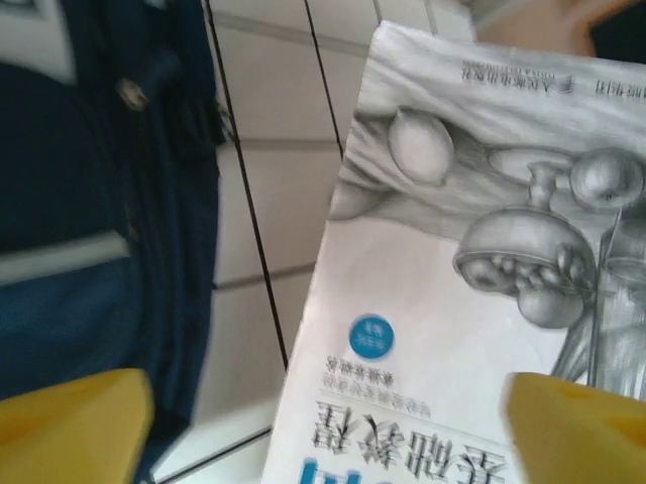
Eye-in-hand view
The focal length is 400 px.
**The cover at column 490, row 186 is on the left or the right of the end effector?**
Right.

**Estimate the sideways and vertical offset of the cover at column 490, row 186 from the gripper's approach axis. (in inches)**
2.5 in right, then 0.9 in up.

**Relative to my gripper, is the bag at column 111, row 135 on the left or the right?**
Left.

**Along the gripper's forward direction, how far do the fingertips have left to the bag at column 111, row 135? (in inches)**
Roughly 5.3 in.

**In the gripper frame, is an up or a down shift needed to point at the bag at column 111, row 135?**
Up.

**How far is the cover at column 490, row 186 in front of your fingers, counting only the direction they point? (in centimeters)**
Roughly 8.2 cm.

